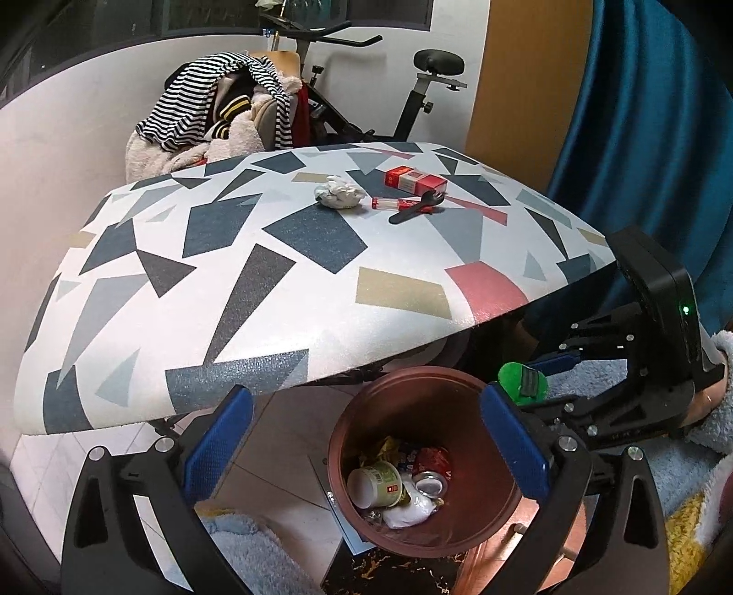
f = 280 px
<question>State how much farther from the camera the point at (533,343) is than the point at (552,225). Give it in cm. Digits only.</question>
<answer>42.1</answer>
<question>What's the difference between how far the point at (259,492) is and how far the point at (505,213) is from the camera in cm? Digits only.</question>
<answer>8.9</answer>
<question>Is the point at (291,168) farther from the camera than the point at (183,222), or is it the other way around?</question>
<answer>point at (291,168)</answer>
